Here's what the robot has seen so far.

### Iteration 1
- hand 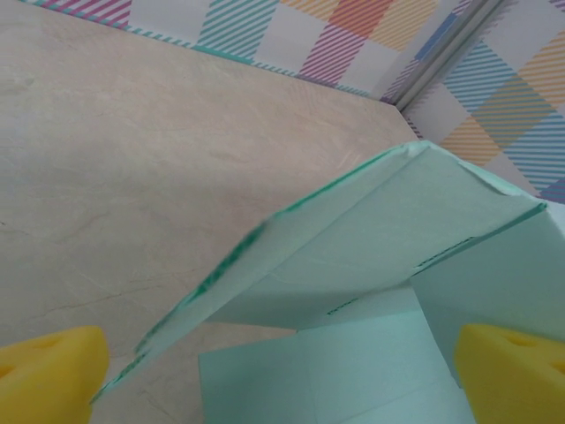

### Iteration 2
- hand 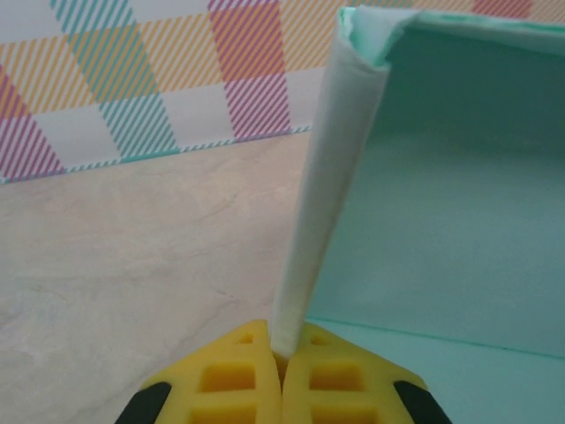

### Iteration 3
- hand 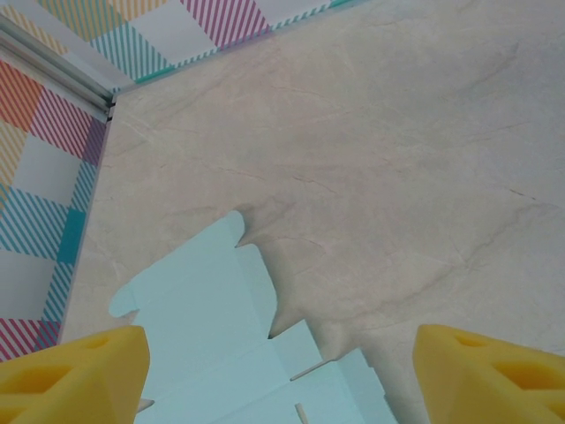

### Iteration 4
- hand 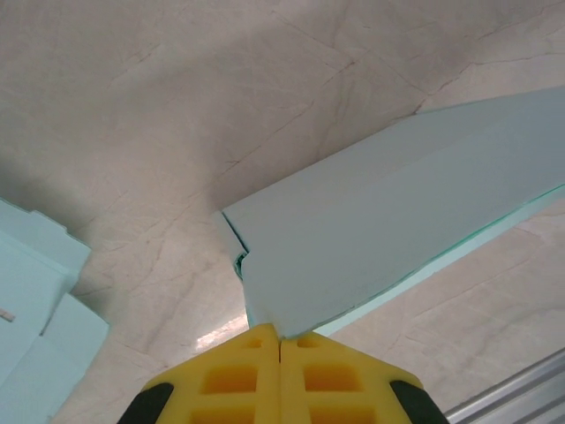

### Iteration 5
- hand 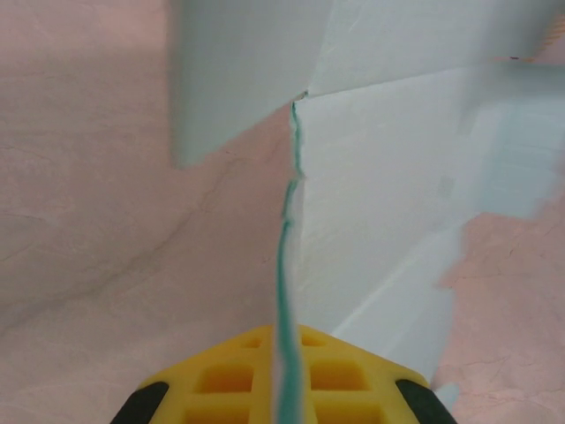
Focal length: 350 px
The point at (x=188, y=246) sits 28.6 cm from the camera.
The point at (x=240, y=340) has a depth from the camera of 8.1 cm.
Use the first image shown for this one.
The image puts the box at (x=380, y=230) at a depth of 8.1 cm.
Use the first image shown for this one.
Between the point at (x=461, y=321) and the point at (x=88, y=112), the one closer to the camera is the point at (x=461, y=321).
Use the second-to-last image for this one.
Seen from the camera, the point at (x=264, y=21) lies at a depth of 20.7 cm.
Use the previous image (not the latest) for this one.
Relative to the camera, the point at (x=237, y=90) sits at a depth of 21.2 cm.
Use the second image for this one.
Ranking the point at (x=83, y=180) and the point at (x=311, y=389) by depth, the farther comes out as the point at (x=83, y=180).
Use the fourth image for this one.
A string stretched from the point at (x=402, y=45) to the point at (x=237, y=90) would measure 11.1 cm.
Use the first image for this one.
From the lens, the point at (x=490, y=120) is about 58.1 cm away.
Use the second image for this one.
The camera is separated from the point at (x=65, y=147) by 50.0 cm.
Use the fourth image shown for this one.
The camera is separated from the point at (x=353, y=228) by 12.9 cm.
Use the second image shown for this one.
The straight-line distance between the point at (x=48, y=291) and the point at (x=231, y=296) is 18.3 cm.
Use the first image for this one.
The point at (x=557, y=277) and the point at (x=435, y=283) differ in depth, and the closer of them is the point at (x=557, y=277).
